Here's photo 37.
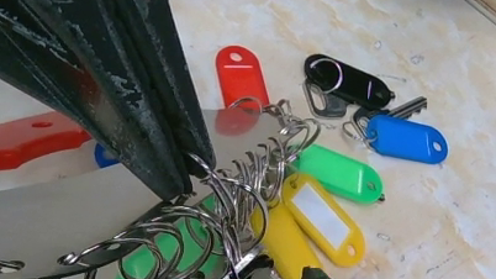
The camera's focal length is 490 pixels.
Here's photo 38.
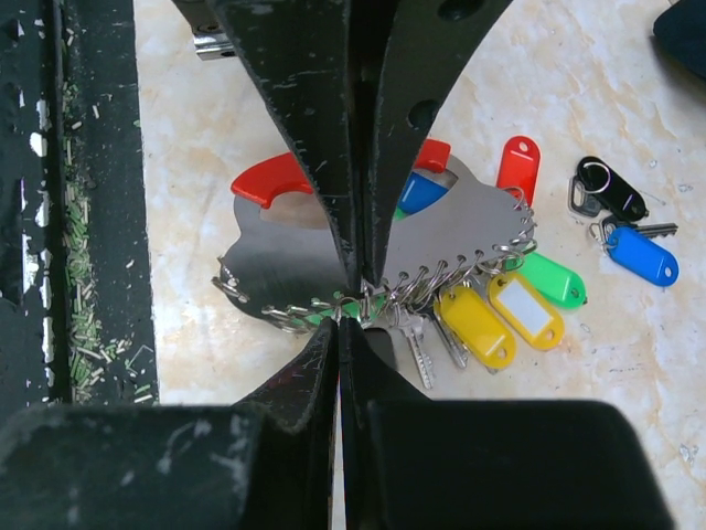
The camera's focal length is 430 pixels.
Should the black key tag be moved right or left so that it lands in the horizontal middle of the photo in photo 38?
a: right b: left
b

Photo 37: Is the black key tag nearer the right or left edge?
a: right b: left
a

